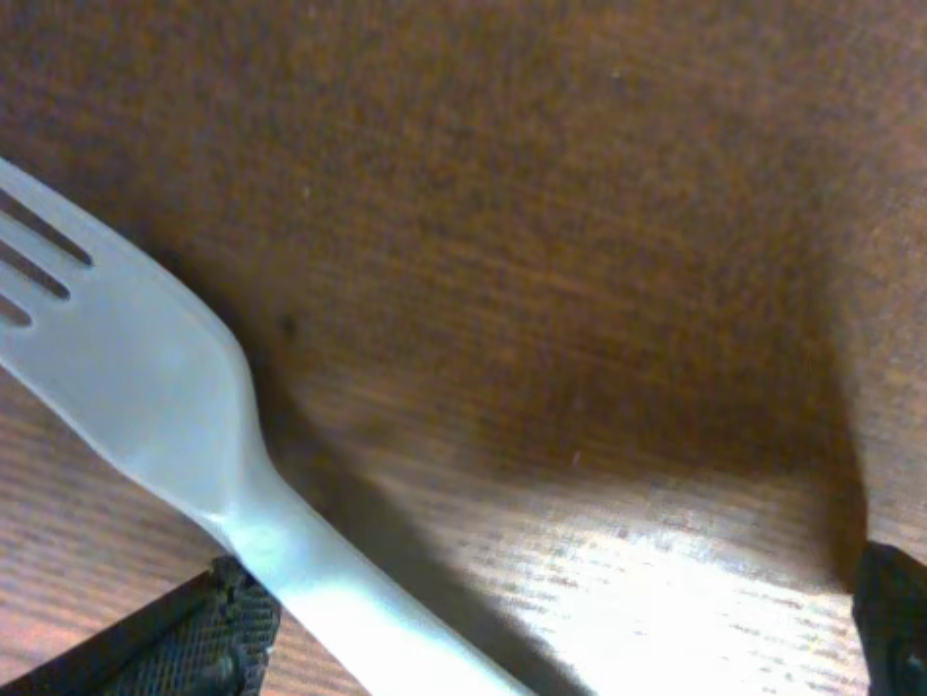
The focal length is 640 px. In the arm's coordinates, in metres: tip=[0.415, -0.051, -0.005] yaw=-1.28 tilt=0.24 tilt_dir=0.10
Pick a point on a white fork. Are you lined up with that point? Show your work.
White fork: at (128, 355)
Spot straight below the gripper: (548, 570)
Gap right in the image: about -0.058 m
Gap up in the image: about 0.035 m
Image right, in the arm's axes = (cos(yaw), sin(yaw)) = (cos(-1.28), sin(-1.28)) = (0.287, -0.958)
Image up, in the arm's axes = (-sin(yaw), cos(yaw)) = (0.958, 0.287)
Move = gap right * image right + gap up * image up = -0.058 * (0.287, -0.958) + 0.035 * (0.958, 0.287) = (0.017, 0.066) m
Target = tip + move = (0.415, -0.051) + (0.017, 0.066) = (0.432, 0.015) m
Distance to move = sqrt(0.017^2 + 0.066^2) = 0.068 m
Lined up (within 0.02 m)? 0.068 >= 0.02, so no
